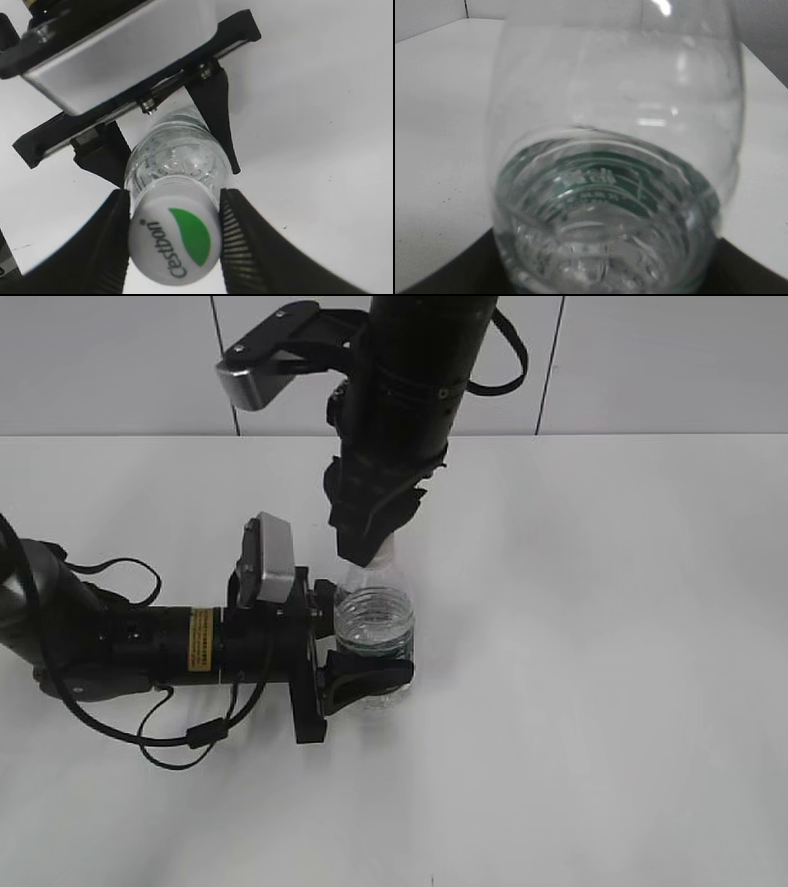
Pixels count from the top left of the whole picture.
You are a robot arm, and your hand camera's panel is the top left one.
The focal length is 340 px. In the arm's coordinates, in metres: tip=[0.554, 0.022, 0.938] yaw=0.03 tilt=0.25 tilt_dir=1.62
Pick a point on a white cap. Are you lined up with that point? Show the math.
White cap: pixel (175, 243)
Spot straight below the gripper: (176, 214)
Error right in the picture ≈ 0.000 m
Error up in the picture ≈ -0.002 m
Picture right, in the arm's axes = (cos(yaw), sin(yaw)) = (cos(0.03), sin(0.03)) = (1.000, 0.030)
Picture up, in the arm's axes = (-sin(yaw), cos(yaw)) = (-0.030, 1.000)
Move = error right × picture right + error up × picture up = 0.000 × (1.000, 0.030) + (-0.002) × (-0.030, 1.000) = (0.000, -0.002) m
Target = tip + move = (0.554, 0.022) + (0.000, -0.002) = (0.554, 0.020) m
Distance to move = √(0.000² + (-0.002)²) = 0.002 m
Lined up (within 0.02 m)? 0.002 < 0.02, so yes
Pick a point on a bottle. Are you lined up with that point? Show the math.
Bottle: pixel (172, 157)
Spot straight below the gripper: (176, 214)
Error right in the picture ≈ -0.002 m
Error up in the picture ≈ 0.012 m
Picture right, in the arm's axes = (cos(yaw), sin(yaw)) = (cos(0.03), sin(0.03)) = (1.000, 0.030)
Picture up, in the arm's axes = (-sin(yaw), cos(yaw)) = (-0.030, 1.000)
Move = error right × picture right + error up × picture up = -0.002 × (1.000, 0.030) + 0.012 × (-0.030, 1.000) = (-0.002, 0.012) m
Target = tip + move = (0.554, 0.022) + (-0.002, 0.012) = (0.552, 0.034) m
Distance to move = √((-0.002)² + 0.012²) = 0.012 m
Lined up (within 0.02 m)? 0.012 < 0.02, so yes
